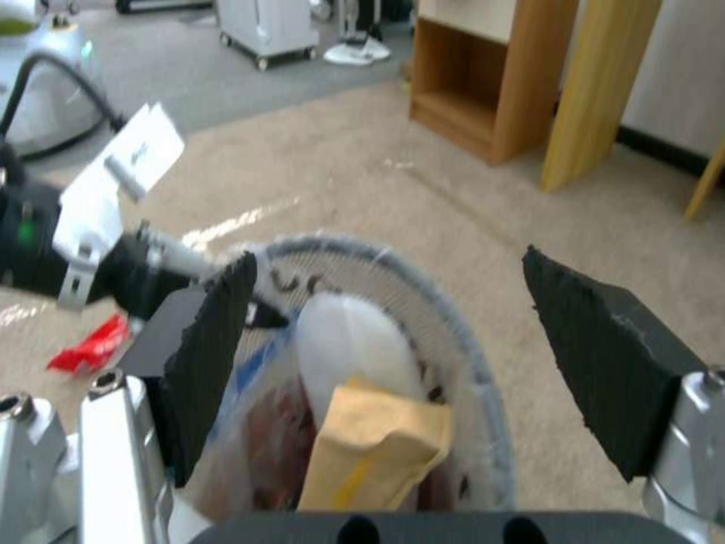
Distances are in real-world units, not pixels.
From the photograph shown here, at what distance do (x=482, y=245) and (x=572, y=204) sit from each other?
1.084 feet

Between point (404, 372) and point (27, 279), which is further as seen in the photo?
point (404, 372)

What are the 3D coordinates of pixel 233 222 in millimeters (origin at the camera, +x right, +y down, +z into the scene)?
(-360, -90, 1016)

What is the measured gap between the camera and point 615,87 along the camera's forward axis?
43.12 inches

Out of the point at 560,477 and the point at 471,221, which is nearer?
the point at 560,477

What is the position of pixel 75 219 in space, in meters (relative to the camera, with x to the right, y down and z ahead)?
(-0.162, -0.019, 0.205)

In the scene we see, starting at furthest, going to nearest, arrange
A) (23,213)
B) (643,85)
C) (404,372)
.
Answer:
1. (643,85)
2. (404,372)
3. (23,213)

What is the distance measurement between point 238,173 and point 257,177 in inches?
3.00

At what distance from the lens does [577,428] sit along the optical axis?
0.60 m

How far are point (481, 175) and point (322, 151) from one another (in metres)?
0.54

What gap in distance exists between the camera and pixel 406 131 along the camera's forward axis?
1398mm

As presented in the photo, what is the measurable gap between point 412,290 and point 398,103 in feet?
4.74

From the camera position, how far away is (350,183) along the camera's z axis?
3.758ft

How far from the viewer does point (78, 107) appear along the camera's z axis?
1312mm

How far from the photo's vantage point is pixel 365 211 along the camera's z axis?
103.9cm

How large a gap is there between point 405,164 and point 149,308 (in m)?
1.07

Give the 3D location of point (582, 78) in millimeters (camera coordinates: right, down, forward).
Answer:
(566, -365, 957)

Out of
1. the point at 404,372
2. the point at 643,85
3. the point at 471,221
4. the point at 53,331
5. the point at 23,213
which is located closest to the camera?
the point at 23,213

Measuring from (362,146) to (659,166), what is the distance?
965 millimetres

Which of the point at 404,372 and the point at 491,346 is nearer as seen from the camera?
the point at 404,372

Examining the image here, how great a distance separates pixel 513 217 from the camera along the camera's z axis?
1001 mm

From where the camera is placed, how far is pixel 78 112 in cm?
131.4

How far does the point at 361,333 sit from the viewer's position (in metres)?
0.29
